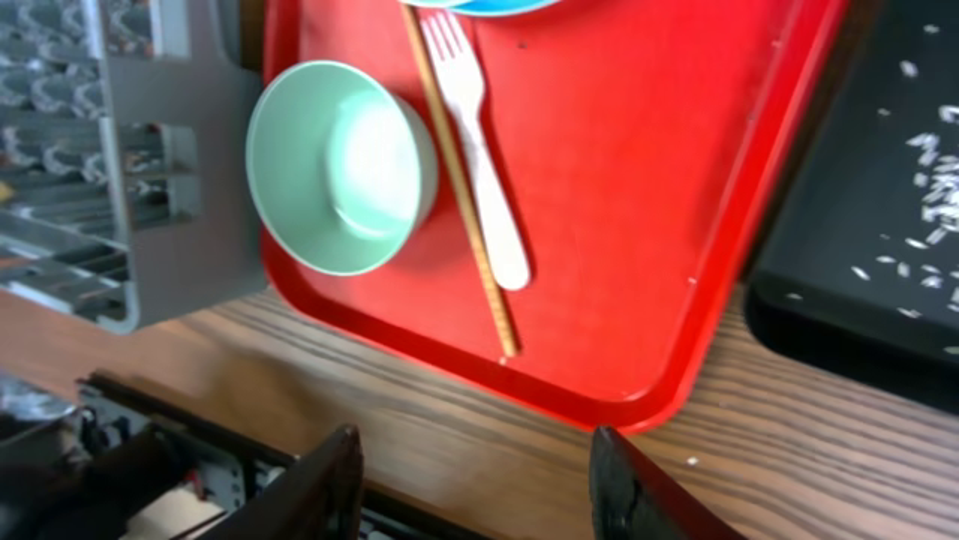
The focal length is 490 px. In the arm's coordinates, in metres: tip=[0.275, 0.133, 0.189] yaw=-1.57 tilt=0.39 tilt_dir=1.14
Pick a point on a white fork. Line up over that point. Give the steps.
White fork: at (457, 69)
Spot straight below the gripper: (601, 245)
Gap right in the picture ~ -0.084 m
Gap up in the picture ~ 0.094 m
Picture right, in the arm's axes = (cos(yaw), sin(yaw)) = (cos(-1.57), sin(-1.57)) = (0.001, -1.000)
Picture up, in the arm's axes = (-sin(yaw), cos(yaw)) = (1.000, 0.001)
Move = gap right * picture right + gap up * picture up = -0.084 * (0.001, -1.000) + 0.094 * (1.000, 0.001) = (0.094, 0.084) m
Goal = tip + move = (0.275, 0.133) + (0.094, 0.084) = (0.369, 0.217) m
Length of the move = sqrt(0.094**2 + 0.084**2) = 0.126 m
Lined up already (within 0.02 m)? 0.126 >= 0.02, so no
